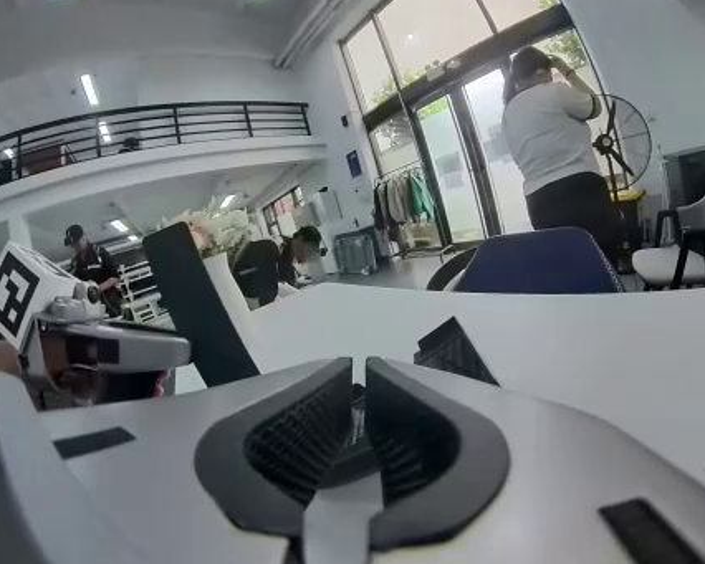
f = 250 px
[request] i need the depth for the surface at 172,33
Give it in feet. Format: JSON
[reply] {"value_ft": 8.6}
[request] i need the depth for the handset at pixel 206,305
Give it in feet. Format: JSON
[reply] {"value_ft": 0.7}
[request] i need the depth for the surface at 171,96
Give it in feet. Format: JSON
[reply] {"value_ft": 9.9}
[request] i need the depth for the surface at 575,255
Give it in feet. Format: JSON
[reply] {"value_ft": 1.5}
